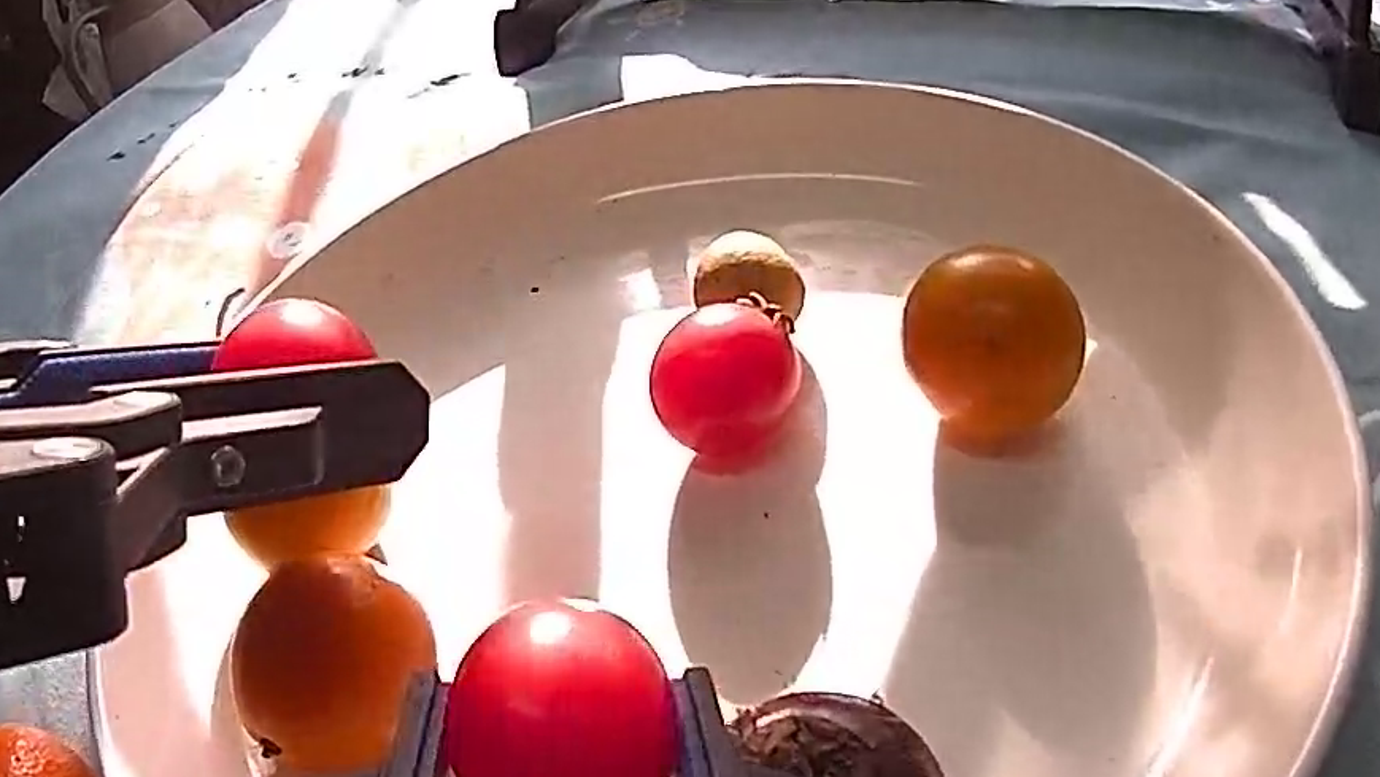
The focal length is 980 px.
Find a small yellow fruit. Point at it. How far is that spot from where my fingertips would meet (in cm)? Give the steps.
Where the fingertips would meet: at (577, 722), depth ≈ 12.9 cm
Small yellow fruit: at (736, 266), depth ≈ 21.4 cm
Ahead = object depth − fingertip depth = 21.4 − 12.9 = 8.5 cm
Right of the fingertips ≈ 3.6 cm
Down from the fingertips ≈ -7.8 cm
Straight-line distance = √(ahead² + right² + down²) = √(8.5² + 3.6² + (-7.8)²) = 12.1 cm
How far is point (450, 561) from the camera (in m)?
0.21
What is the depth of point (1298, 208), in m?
0.22
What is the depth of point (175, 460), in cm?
10.8
